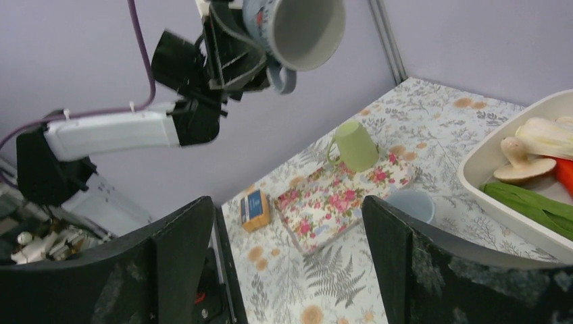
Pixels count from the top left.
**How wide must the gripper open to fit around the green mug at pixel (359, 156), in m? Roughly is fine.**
About 0.11m across.

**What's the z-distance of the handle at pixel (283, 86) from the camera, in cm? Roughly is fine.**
Estimated at 28cm.

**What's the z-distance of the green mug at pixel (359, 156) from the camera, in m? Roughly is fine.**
The depth is 0.66m.

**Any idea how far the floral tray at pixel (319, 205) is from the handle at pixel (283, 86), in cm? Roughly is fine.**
Straight line: 43cm.

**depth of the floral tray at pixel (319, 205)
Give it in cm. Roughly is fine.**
Approximately 67cm.

